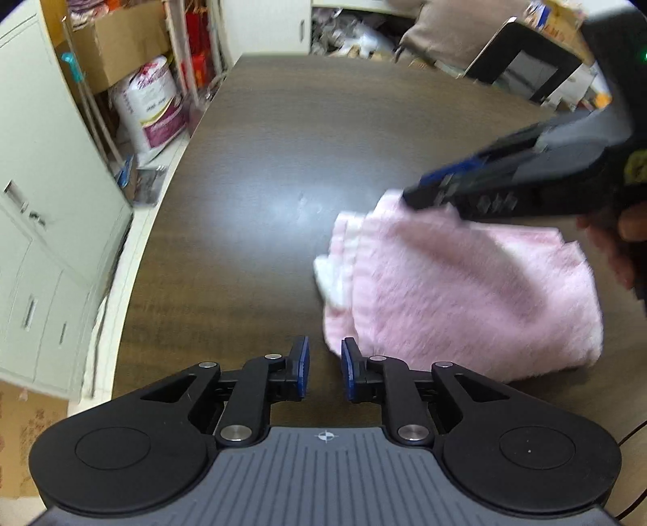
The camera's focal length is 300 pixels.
[request] Depth of the worktop near column 323, row 141 from the viewer?
[reply] It's 11.2 in away.
[request] how much behind the spot at column 330, row 511 is the spot at column 474, row 421
[reply] 0.9 in more distance.
[request] How far is the spot at column 414, row 155 from me, looking through this camera?
[reply] Depth: 11.3 in.
[request] Which is further into the scene, the spot at column 427, row 394 or the spot at column 84, row 171?
[reply] The spot at column 84, row 171 is deeper.
[request] Using depth, how far is the worktop near column 323, row 141 from the spot at column 474, row 421?
[reply] My estimate is 11.2 in.
